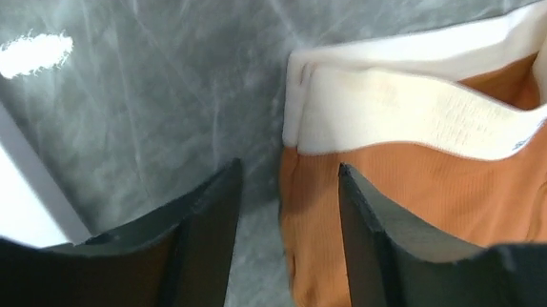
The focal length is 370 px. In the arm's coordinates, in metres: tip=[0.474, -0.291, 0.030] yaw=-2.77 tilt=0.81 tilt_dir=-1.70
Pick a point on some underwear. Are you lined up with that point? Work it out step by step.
Underwear: pixel (475, 123)
Where the gripper would land if lowered vertically: (276, 161)
Error right in the picture ≈ 0.089 m
Error up in the picture ≈ 0.015 m
Picture right, in the arm's axes = (cos(yaw), sin(yaw)) = (cos(-2.77), sin(-2.77)) = (-0.932, -0.363)
Picture up, in the arm's axes = (-sin(yaw), cos(yaw)) = (0.363, -0.932)
Move = error right * picture right + error up * picture up = 0.089 * (-0.932, -0.363) + 0.015 * (0.363, -0.932) = (-0.078, -0.046) m
Target = tip + move = (0.474, -0.291) + (-0.078, -0.046) = (0.396, -0.337) m
Distance to move = sqrt((-0.078)^2 + (-0.046)^2) = 0.091 m
Lined up (within 0.02 m)? 0.091 >= 0.02, so no
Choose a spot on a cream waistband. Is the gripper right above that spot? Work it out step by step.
Cream waistband: pixel (358, 94)
Where the gripper would land if lowered vertically: (276, 161)
Error right in the picture ≈ 0.036 m
Error up in the picture ≈ 0.028 m
Picture right, in the arm's axes = (cos(yaw), sin(yaw)) = (cos(-2.77), sin(-2.77)) = (-0.932, -0.363)
Picture up, in the arm's axes = (-sin(yaw), cos(yaw)) = (0.363, -0.932)
Move = error right * picture right + error up * picture up = 0.036 * (-0.932, -0.363) + 0.028 * (0.363, -0.932) = (-0.023, -0.039) m
Target = tip + move = (0.474, -0.291) + (-0.023, -0.039) = (0.451, -0.330) m
Distance to move = sqrt((-0.023)^2 + (-0.039)^2) = 0.045 m
Lined up (within 0.02 m)? 0.045 >= 0.02, so no
